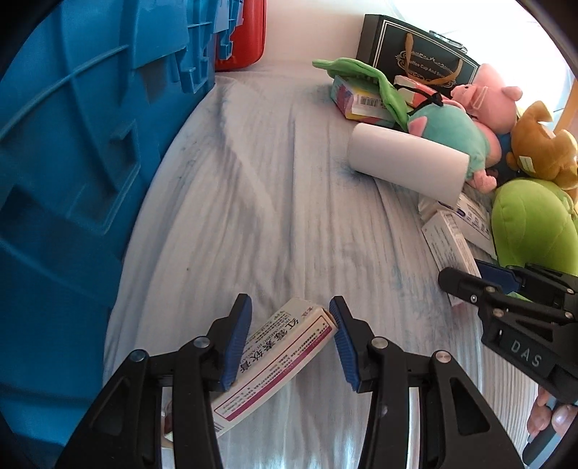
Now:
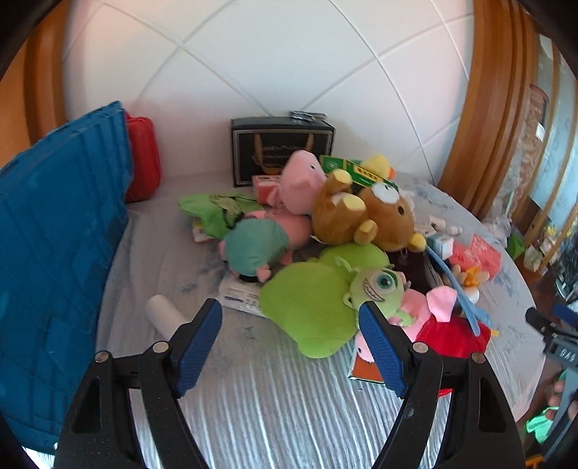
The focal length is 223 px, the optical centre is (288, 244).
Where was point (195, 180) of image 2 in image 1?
[307, 67]
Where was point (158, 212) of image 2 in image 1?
[264, 81]
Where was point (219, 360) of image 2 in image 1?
[441, 320]
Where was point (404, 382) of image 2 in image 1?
on the gripper
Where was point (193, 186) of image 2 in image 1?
[306, 71]
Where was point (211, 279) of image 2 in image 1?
hidden
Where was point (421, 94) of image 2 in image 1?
out of view
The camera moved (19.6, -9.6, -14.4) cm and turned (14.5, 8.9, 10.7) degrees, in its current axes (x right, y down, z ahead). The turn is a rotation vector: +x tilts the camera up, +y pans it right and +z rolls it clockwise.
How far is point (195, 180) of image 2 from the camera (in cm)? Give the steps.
Same point in image 1: (307, 67)
Lens distortion: too large to triangulate
Depth by eye: about 62.1 cm
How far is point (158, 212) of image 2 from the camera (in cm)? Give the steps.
Same point in image 1: (264, 81)
Lens distortion: too large to triangulate
Depth by eye: about 49.1 cm
